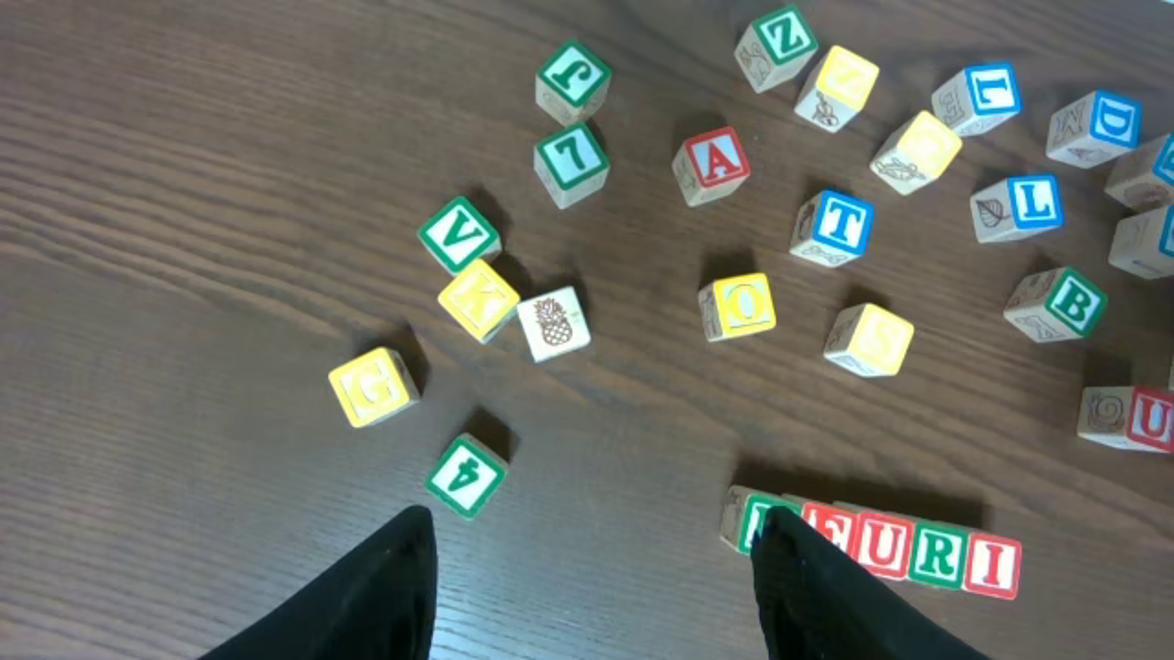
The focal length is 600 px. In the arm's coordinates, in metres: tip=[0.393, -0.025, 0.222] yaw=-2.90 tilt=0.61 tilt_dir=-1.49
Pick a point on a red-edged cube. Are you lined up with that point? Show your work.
Red-edged cube: pixel (710, 165)
Where the gripper would land if it went straight down: (539, 452)
Offset right in the picture: about 0.086 m
Offset up in the picture: about 0.153 m
Picture right, in the arm's axes = (cos(yaw), sin(yaw)) = (cos(-2.90), sin(-2.90)) = (-0.971, -0.239)
Picture up, in the arm's axes = (-sin(yaw), cos(yaw)) = (0.239, -0.971)
Move = offset right * picture right + offset up * picture up = 0.086 * (-0.971, -0.239) + 0.153 * (0.239, -0.971) = (-0.047, -0.169) m
Target = tip + move = (0.393, -0.025) + (-0.047, -0.169) = (0.346, -0.194) m
Distance to move = sqrt((-0.047)^2 + (-0.169)^2) = 0.175 m
Lined up (within 0.02 m)? 0.175 >= 0.02, so no
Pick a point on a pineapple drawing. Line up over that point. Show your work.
Pineapple drawing: pixel (547, 310)
Where the gripper would land if it went straight down: (539, 452)
Offset right in the picture: about 0.001 m
Offset up in the picture: about 0.072 m
Picture right, in the arm's axes = (cos(yaw), sin(yaw)) = (cos(-2.90), sin(-2.90)) = (-0.971, -0.239)
Picture up, in the arm's axes = (-sin(yaw), cos(yaw)) = (0.239, -0.971)
Move = offset right * picture right + offset up * picture up = 0.001 * (-0.971, -0.239) + 0.072 * (0.239, -0.971) = (0.016, -0.070) m
Target = tip + move = (0.393, -0.025) + (0.016, -0.070) = (0.409, -0.095) m
Distance to move = sqrt(0.016^2 + (-0.070)^2) = 0.072 m
Already lined up (within 0.02 m)? 0.072 >= 0.02, so no
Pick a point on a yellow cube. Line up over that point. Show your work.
Yellow cube: pixel (479, 299)
Where the gripper would land if it went straight down: (539, 452)
Offset right in the picture: about -0.033 m
Offset up in the picture: about 0.077 m
Picture right, in the arm's axes = (cos(yaw), sin(yaw)) = (cos(-2.90), sin(-2.90)) = (-0.971, -0.239)
Picture up, in the arm's axes = (-sin(yaw), cos(yaw)) = (0.239, -0.971)
Move = offset right * picture right + offset up * picture up = -0.033 * (-0.971, -0.239) + 0.077 * (0.239, -0.971) = (0.050, -0.067) m
Target = tip + move = (0.393, -0.025) + (0.050, -0.067) = (0.443, -0.092) m
Distance to move = sqrt(0.050^2 + (-0.067)^2) = 0.084 m
Already lined up (within 0.02 m)? 0.084 >= 0.02, so no
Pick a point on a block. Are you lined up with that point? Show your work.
Block: pixel (1094, 129)
Where the gripper would land if it went straight down: (539, 452)
Offset right in the picture: about 0.314 m
Offset up in the picture: about 0.188 m
Picture right, in the arm's axes = (cos(yaw), sin(yaw)) = (cos(-2.90), sin(-2.90)) = (-0.971, -0.239)
Picture up, in the arm's axes = (-sin(yaw), cos(yaw)) = (0.239, -0.971)
Move = offset right * picture right + offset up * picture up = 0.314 * (-0.971, -0.239) + 0.188 * (0.239, -0.971) = (-0.260, -0.258) m
Target = tip + move = (0.393, -0.025) + (-0.260, -0.258) = (0.133, -0.283) m
Distance to move = sqrt((-0.260)^2 + (-0.258)^2) = 0.366 m
Lined up (within 0.02 m)? 0.366 >= 0.02, so no
